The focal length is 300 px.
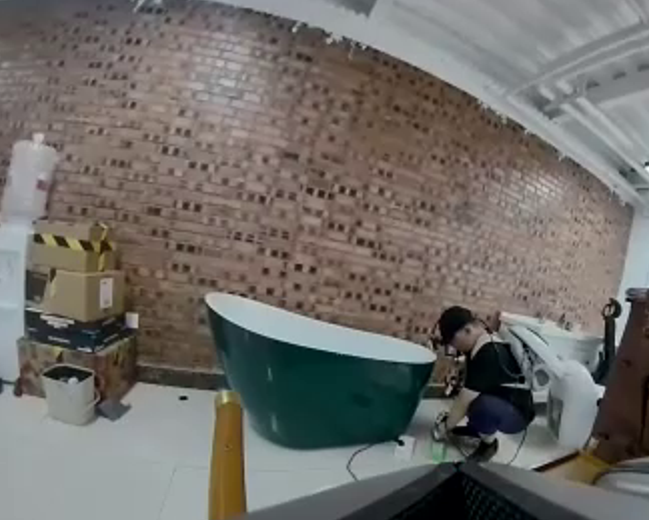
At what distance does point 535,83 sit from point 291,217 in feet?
6.489

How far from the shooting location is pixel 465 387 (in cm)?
136.7

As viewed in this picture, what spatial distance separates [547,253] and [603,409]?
2321 mm

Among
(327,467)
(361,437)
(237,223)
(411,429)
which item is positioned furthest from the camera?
(237,223)

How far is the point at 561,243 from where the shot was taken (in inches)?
89.90

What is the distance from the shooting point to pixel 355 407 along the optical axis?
1.413 metres

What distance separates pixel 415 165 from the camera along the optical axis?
82.61 inches

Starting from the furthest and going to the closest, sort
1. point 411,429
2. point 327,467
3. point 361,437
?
1. point 411,429
2. point 361,437
3. point 327,467

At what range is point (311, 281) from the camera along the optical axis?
2.054 metres

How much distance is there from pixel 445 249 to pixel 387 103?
3.720 ft

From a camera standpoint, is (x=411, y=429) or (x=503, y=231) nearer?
(x=411, y=429)

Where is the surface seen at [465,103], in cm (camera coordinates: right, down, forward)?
(98.8, -128.0, 211.8)

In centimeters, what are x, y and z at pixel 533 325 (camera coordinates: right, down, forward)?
(175.4, 52.5, 210.8)

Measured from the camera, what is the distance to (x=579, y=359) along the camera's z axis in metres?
1.914

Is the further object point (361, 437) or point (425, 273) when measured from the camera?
point (425, 273)

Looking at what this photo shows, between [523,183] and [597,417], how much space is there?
90.24 inches

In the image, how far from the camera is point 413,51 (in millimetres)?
2039

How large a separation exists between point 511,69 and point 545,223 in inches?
56.64

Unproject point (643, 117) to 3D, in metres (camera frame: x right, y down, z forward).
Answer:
(2.603, -1.509, 1.630)

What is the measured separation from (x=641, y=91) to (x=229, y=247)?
120.36 inches

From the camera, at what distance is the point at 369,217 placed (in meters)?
2.078

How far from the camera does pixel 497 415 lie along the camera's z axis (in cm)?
119.6

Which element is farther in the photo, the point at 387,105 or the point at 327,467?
the point at 387,105
